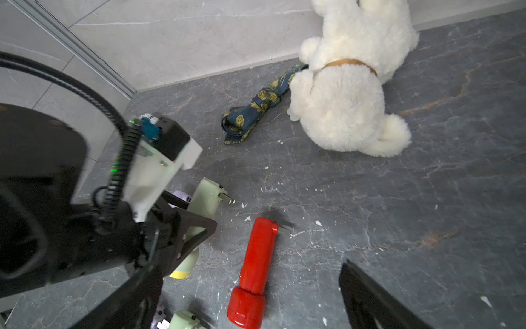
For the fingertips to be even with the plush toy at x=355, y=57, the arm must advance 21.2 centimeters.
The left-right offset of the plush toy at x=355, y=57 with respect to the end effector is 13.1 centimeters to the right.
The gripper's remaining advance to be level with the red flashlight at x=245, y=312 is 5.8 centimeters.
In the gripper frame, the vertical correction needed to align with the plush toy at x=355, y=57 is 9.7 centimeters up.
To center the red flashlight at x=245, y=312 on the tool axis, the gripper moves 1.0 centimeters to the left and 15.2 centimeters down.
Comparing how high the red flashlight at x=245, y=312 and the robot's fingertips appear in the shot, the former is lower.
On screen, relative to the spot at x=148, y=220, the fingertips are lower.
